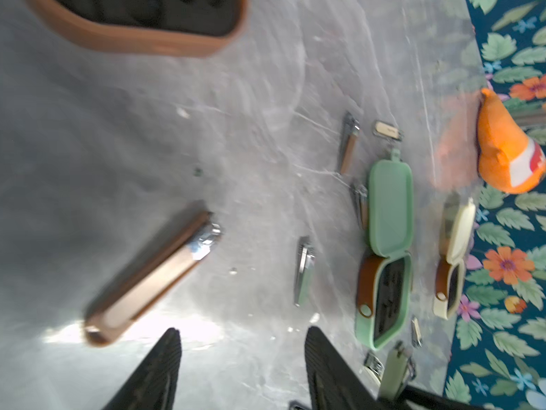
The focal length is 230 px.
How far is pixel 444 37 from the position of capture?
1.311ft

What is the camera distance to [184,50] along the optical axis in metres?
0.121

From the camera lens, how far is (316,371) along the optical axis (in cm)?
8.3

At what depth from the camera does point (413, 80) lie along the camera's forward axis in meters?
0.340

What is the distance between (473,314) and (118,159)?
2.980ft

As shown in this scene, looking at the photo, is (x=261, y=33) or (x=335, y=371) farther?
(x=261, y=33)

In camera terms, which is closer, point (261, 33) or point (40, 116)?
point (40, 116)

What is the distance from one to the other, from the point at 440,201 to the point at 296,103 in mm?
407

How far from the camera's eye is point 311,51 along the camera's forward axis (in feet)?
0.654

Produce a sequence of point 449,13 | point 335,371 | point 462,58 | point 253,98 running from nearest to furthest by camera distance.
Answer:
point 335,371 < point 253,98 < point 449,13 < point 462,58

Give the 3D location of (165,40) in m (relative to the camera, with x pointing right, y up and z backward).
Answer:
(-0.051, 0.073, -0.106)

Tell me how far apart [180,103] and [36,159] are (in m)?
0.073

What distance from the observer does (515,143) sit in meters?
0.551

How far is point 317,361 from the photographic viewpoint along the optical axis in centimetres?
8.1

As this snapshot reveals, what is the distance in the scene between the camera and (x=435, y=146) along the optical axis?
422 millimetres

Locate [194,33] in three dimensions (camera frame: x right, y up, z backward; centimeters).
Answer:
(-4.1, 8.3, -11.7)

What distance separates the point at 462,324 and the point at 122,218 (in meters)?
0.898

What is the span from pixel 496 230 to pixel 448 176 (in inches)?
14.89

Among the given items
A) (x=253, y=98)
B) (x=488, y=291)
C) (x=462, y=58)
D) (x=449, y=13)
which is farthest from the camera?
(x=488, y=291)

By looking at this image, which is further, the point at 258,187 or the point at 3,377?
the point at 258,187

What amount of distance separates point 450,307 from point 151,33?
65.0 centimetres

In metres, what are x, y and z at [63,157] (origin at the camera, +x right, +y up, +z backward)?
(-0.096, 0.020, -0.096)

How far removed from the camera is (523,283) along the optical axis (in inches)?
26.00
